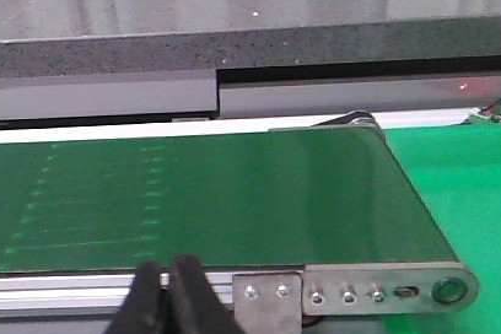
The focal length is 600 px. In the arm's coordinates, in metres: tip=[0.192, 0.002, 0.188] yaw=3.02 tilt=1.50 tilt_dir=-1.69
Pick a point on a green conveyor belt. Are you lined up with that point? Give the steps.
Green conveyor belt: pixel (319, 194)
Spot straight below the gripper: below the image
Offset right in the image ~ 0.081 m
Offset up in the image ~ 0.211 m
Image right, in the arm's axes = (cos(yaw), sin(yaw)) = (cos(3.02), sin(3.02)) = (-0.993, 0.121)
Image up, in the arm's axes = (-sin(yaw), cos(yaw)) = (-0.121, -0.993)
Move = offset right * image right + offset up * image up = 0.081 * (-0.993, 0.121) + 0.211 * (-0.121, -0.993) = (-0.106, -0.200) m
Target = tip + move = (0.192, 0.002) + (-0.106, -0.200) = (0.086, -0.198) m
Distance to move = sqrt((-0.106)**2 + (-0.200)**2) = 0.226 m
Lined up (within 0.02 m)? 0.226 >= 0.02, so no
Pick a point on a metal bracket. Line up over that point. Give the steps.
Metal bracket: pixel (268, 299)
Spot straight below the gripper: below the image
Offset right in the image ~ 0.042 m
Offset up in the image ~ 0.145 m
Image right, in the arm's axes = (cos(yaw), sin(yaw)) = (cos(3.02), sin(3.02)) = (-0.993, 0.121)
Image up, in the arm's axes = (-sin(yaw), cos(yaw)) = (-0.121, -0.993)
Move = offset right * image right + offset up * image up = 0.042 * (-0.993, 0.121) + 0.145 * (-0.121, -0.993) = (-0.059, -0.139) m
Target = tip + move = (0.192, 0.002) + (-0.059, -0.139) = (0.133, -0.137) m
Distance to move = sqrt((-0.059)**2 + (-0.139)**2) = 0.151 m
Lined up already (within 0.02 m)? 0.151 >= 0.02, so no
